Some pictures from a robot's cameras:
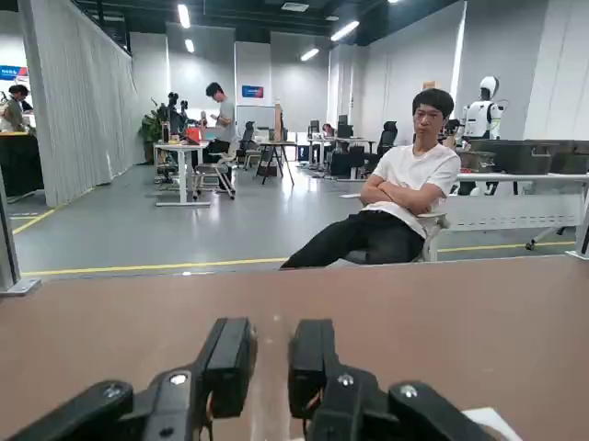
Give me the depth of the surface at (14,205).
roughly 4.10 m
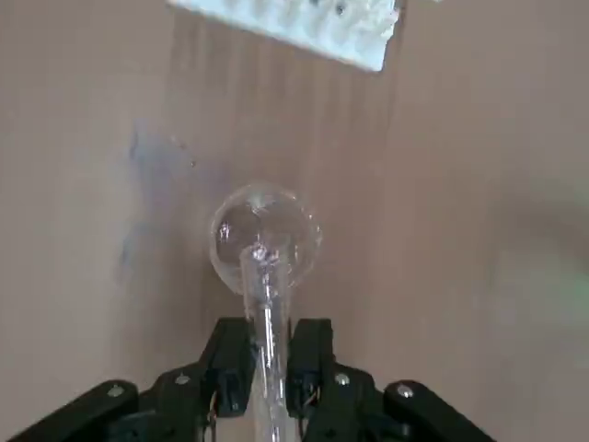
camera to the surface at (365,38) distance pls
roughly 0.37 m
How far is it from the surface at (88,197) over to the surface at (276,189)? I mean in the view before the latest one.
roughly 2.59 m
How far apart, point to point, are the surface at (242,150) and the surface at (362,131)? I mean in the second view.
roughly 0.13 m
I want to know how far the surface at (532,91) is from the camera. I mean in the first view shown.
roughly 4.29 m
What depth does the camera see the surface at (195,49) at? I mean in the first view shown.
roughly 6.37 m
